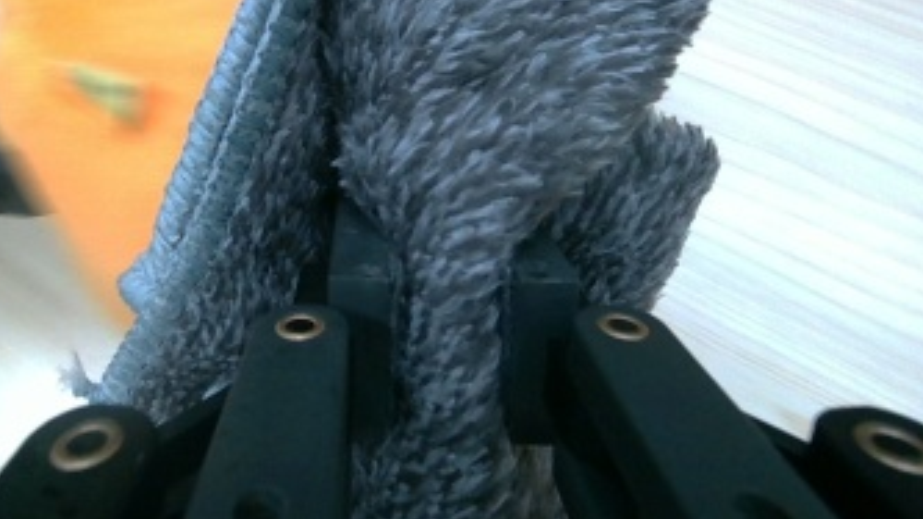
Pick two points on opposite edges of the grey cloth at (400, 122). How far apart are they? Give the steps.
True span ≈ 7.3 cm
Opposite edges: (226, 42), (679, 251)
Span in pixels = sqrt((679 - 226)^2 + (251 - 42)^2) = 499 px
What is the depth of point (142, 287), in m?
0.092
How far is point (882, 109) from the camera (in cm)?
22.2
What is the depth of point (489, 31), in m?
0.074
